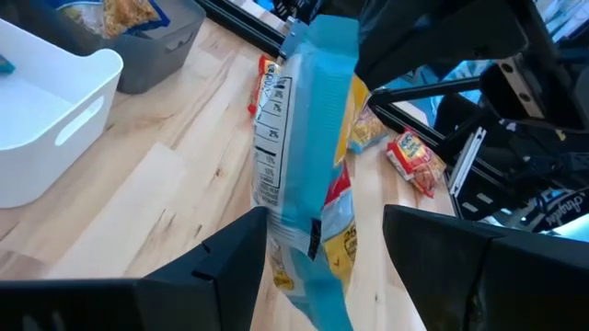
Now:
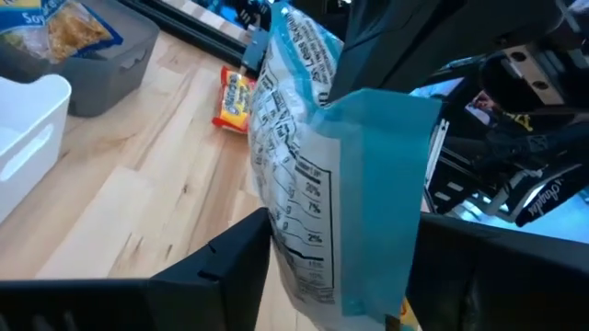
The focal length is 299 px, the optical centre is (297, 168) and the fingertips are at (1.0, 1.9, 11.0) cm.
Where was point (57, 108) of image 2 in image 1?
[108, 81]
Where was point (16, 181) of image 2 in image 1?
[67, 147]
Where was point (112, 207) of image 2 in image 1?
[149, 181]
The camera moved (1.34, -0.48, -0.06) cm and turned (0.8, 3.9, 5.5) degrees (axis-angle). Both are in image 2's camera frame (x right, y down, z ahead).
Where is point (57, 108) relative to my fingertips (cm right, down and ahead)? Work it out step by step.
In image 1: (108, 81)
Lens distortion: small, but the shift is too small to rely on once the turn is undone
Depth ≈ 23.0 cm
Right of the camera ≈ -18.7 cm
Down from the camera ≈ -4.7 cm
Offset = (right, down, depth) − fingertips = (-18.7, -4.7, 23.0) − (1.0, 1.9, 11.0) = (-19.7, -6.6, 12.0) cm
Between the fingers? no
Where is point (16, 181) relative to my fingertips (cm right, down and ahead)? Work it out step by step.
In image 1: (67, 147)
Lens distortion: small, but the shift is too small to rely on once the turn is undone
Depth ≈ 22.2 cm
Right of the camera ≈ -21.2 cm
Down from the camera ≈ 1.0 cm
Offset = (right, down, depth) − fingertips = (-21.2, 1.0, 22.2) − (1.0, 1.9, 11.0) = (-22.2, -0.9, 11.2) cm
Between the fingers? no
